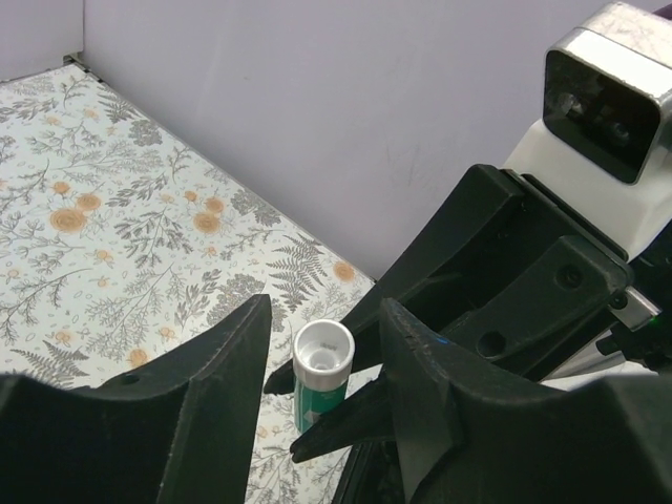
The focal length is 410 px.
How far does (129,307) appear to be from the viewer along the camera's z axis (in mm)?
500

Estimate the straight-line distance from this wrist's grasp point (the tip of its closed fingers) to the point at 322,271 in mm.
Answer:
535

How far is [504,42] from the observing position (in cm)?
47.7

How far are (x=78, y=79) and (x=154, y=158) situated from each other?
19.5 centimetres

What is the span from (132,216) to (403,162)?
15.65 inches

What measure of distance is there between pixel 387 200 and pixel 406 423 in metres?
0.578

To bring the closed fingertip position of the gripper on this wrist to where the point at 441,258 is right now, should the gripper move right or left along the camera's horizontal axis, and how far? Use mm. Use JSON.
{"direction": "right", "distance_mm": 45}

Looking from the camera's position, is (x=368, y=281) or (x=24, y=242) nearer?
(x=24, y=242)

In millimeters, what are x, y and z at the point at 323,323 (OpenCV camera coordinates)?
(-1, 22, 131)

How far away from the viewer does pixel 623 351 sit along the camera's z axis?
9.29 inches

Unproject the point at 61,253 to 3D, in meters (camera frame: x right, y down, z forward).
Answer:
(-0.326, -0.003, 0.499)

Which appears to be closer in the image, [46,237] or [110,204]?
[46,237]

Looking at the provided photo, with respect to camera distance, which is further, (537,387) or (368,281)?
(368,281)

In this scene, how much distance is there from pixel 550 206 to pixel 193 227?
546 millimetres

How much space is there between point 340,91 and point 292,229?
238mm

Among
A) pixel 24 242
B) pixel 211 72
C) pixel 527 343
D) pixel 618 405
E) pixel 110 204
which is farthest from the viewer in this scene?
pixel 211 72

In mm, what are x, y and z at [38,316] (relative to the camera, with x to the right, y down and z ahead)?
(-318, 67, 448)

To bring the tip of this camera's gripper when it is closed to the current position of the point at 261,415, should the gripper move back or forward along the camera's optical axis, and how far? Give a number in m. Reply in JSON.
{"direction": "forward", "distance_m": 0.350}

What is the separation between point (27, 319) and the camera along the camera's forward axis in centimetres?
44.1

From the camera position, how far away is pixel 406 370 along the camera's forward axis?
10.1 cm

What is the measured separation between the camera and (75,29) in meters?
0.687

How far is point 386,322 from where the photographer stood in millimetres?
131

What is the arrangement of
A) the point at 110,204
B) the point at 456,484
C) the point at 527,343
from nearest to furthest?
the point at 456,484 < the point at 527,343 < the point at 110,204

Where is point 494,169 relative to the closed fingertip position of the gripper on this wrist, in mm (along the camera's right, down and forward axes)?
(64, -51, 6)

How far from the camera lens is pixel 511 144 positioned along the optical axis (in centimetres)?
53.9

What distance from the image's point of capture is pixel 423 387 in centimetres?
8.3

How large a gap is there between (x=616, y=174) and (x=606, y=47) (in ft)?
0.137
